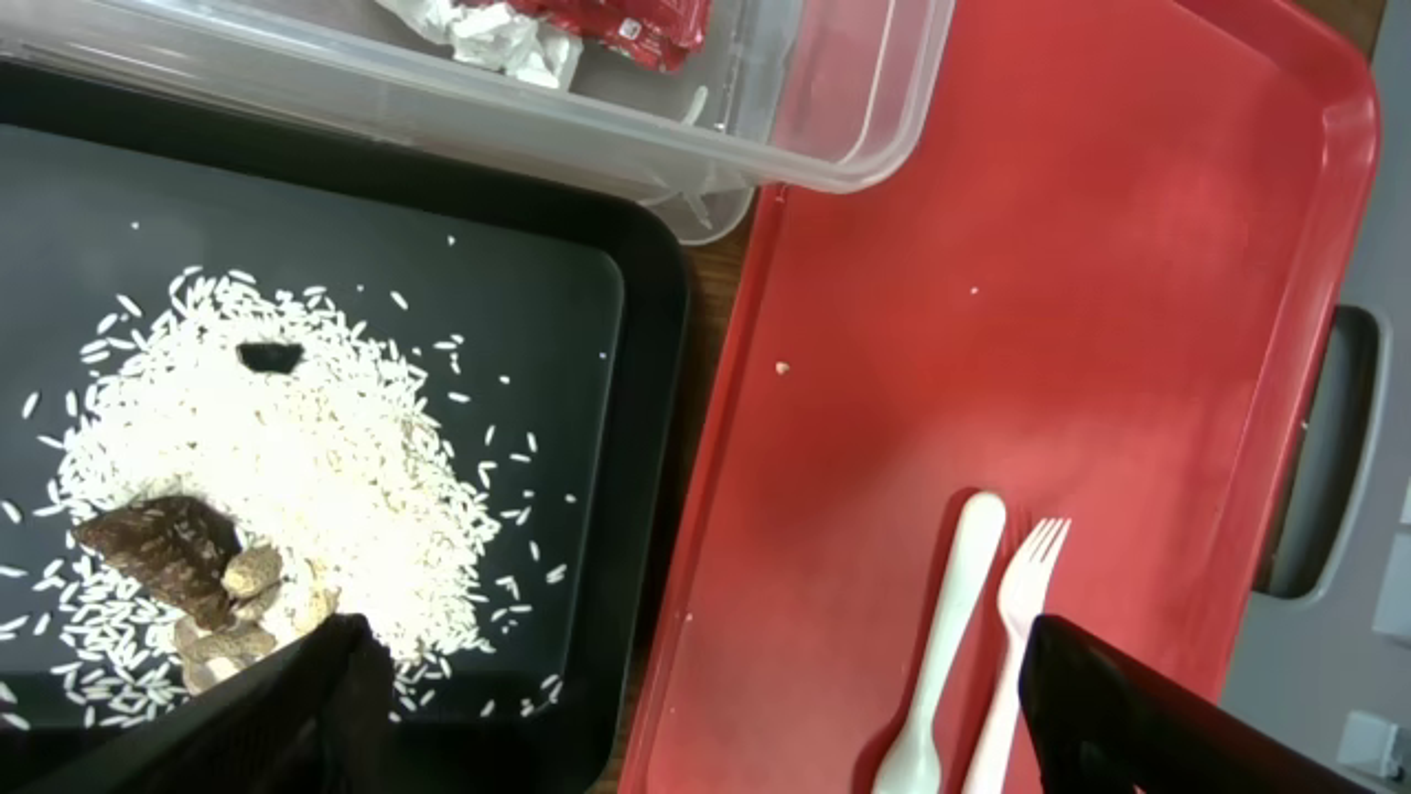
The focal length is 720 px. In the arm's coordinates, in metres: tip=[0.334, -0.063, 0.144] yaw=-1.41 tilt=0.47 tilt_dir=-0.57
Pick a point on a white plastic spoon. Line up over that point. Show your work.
White plastic spoon: pixel (957, 598)
Spot straight below the gripper: (556, 453)
Error right in the picture ≈ 0.164 m
Error up in the picture ≈ -0.070 m
Picture right, in the arm's axes = (cos(yaw), sin(yaw)) = (cos(-1.41), sin(-1.41)) = (0.160, -0.987)
Picture up, in the arm's axes = (-sin(yaw), cos(yaw)) = (0.987, 0.160)
Move = error right × picture right + error up × picture up = 0.164 × (0.160, -0.987) + (-0.070) × (0.987, 0.160) = (-0.043, -0.173) m
Target = tip + move = (0.334, -0.063) + (-0.043, -0.173) = (0.291, -0.236) m
Distance to move = √((-0.043)² + (-0.173)²) = 0.178 m
Lined up before the move (within 0.02 m)? 0.178 ≥ 0.02, so no
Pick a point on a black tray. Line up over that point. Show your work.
Black tray: pixel (155, 186)
Spot straight below the gripper: (556, 453)
Error right in the picture ≈ -0.107 m
Error up in the picture ≈ 0.079 m
Picture right, in the arm's axes = (cos(yaw), sin(yaw)) = (cos(-1.41), sin(-1.41)) = (0.160, -0.987)
Picture up, in the arm's axes = (-sin(yaw), cos(yaw)) = (0.987, 0.160)
Move = error right × picture right + error up × picture up = -0.107 × (0.160, -0.987) + 0.079 × (0.987, 0.160) = (0.061, 0.118) m
Target = tip + move = (0.334, -0.063) + (0.061, 0.118) = (0.395, 0.055) m
Distance to move = √(0.061² + 0.118²) = 0.133 m
Lined up before the move (within 0.02 m)? 0.133 ≥ 0.02, so no
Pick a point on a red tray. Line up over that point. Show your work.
Red tray: pixel (1037, 312)
Spot straight below the gripper: (556, 453)
Error right in the picture ≈ 0.199 m
Error up in the picture ≈ 0.049 m
Picture right, in the arm's axes = (cos(yaw), sin(yaw)) = (cos(-1.41), sin(-1.41)) = (0.160, -0.987)
Picture up, in the arm's axes = (-sin(yaw), cos(yaw)) = (0.987, 0.160)
Move = error right × picture right + error up × picture up = 0.199 × (0.160, -0.987) + 0.049 × (0.987, 0.160) = (0.080, -0.189) m
Target = tip + move = (0.334, -0.063) + (0.080, -0.189) = (0.414, -0.252) m
Distance to move = √(0.080² + (-0.189)²) = 0.205 m
Lined up before the move (within 0.02 m)? 0.205 ≥ 0.02, so no
